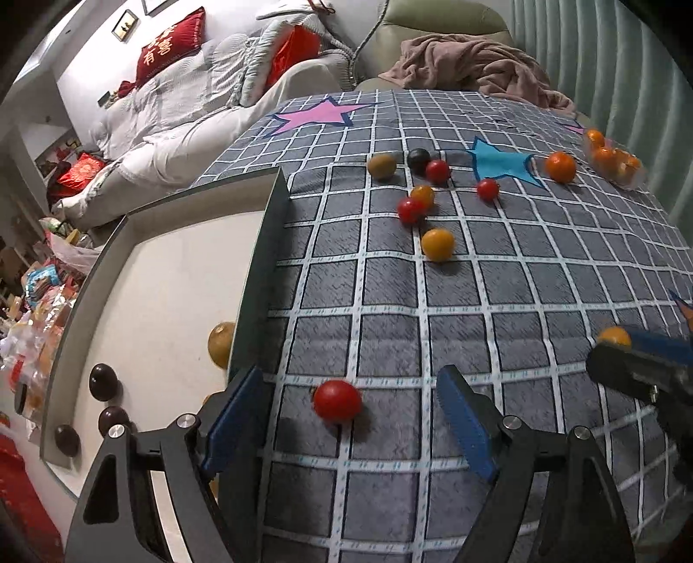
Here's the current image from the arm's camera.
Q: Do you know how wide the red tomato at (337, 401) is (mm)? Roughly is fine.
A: I'd estimate 23 mm.
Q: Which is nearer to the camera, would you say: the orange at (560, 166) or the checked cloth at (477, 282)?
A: Should be the checked cloth.
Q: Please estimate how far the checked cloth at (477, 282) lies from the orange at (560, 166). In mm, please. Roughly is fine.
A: About 206 mm, straight-line.
